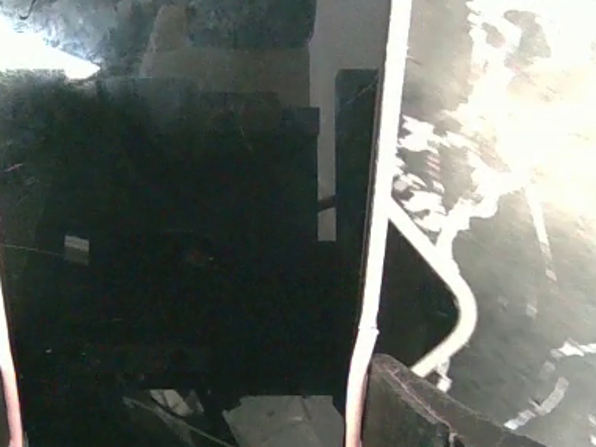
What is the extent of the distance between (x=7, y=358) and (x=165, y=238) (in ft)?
0.132

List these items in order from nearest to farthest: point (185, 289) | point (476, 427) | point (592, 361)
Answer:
point (476, 427) → point (185, 289) → point (592, 361)

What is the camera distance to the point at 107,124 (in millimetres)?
115

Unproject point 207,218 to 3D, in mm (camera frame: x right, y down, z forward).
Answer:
(-17, -1, 123)

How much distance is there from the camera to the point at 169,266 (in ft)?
0.410

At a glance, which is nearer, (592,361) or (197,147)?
(197,147)

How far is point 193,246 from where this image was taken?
0.124 m

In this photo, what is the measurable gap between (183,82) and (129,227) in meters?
0.028

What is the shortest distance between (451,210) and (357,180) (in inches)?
4.22

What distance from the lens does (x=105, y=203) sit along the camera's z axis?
0.393 ft

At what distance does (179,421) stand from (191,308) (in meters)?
0.026

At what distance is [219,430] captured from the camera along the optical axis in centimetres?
13.8

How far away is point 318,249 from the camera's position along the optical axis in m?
0.127

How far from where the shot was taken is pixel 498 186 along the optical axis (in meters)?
0.220

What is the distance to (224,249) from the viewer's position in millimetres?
125

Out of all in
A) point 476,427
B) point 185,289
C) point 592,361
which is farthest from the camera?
point 592,361

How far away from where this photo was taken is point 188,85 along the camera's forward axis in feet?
0.377

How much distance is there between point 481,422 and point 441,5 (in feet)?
0.509

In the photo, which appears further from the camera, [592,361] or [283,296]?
[592,361]

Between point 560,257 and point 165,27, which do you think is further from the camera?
point 560,257

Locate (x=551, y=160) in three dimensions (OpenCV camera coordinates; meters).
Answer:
(0.075, -0.018, 0.216)

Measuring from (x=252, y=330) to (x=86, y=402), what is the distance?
0.038m

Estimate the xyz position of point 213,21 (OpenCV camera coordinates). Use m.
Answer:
(-0.014, -0.033, 0.113)
